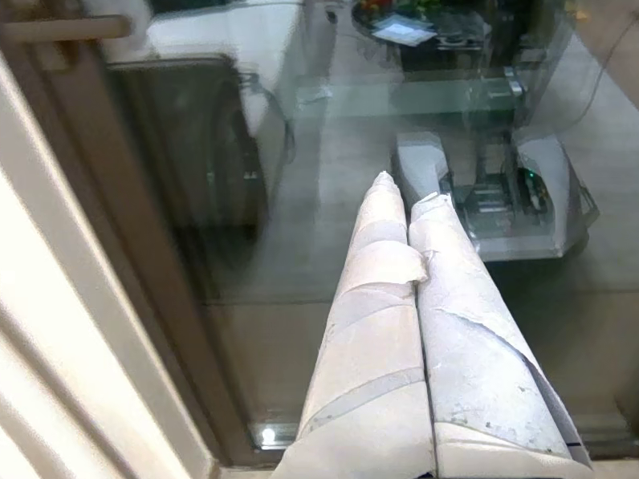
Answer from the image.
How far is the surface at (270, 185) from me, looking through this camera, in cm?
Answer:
Approximately 73.4 cm
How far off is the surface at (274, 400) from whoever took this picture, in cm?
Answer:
Approximately 110.2 cm
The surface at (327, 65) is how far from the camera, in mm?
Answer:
Approximately 616 mm
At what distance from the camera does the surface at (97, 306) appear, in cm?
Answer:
Approximately 76.1 cm
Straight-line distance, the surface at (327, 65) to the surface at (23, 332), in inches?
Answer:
Approximately 22.3 in
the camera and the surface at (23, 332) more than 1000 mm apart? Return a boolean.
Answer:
False
